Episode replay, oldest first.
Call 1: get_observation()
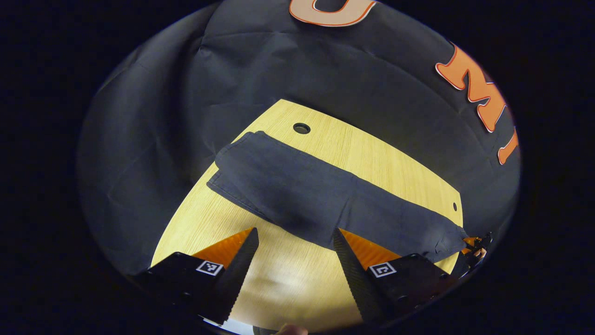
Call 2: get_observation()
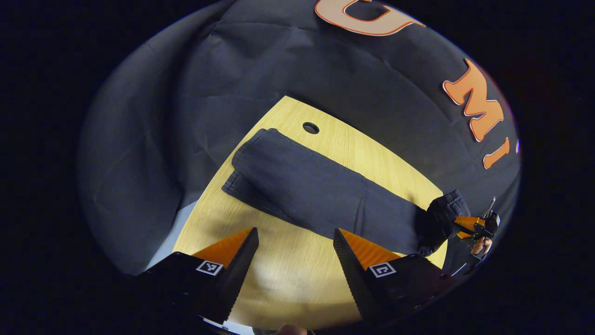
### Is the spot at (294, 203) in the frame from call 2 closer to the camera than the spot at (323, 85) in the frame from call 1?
Yes

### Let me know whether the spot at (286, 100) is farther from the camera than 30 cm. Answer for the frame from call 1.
Yes

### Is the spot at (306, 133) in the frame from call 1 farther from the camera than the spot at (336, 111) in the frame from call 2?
No

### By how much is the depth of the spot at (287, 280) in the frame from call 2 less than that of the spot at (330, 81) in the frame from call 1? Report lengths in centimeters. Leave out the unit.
16.3

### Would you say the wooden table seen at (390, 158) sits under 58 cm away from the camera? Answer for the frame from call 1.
Yes

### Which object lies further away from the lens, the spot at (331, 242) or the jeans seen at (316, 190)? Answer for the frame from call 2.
jeans seen at (316, 190)

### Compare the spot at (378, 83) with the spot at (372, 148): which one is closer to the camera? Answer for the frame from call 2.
spot at (378, 83)

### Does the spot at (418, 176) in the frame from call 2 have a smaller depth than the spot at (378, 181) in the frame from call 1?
No

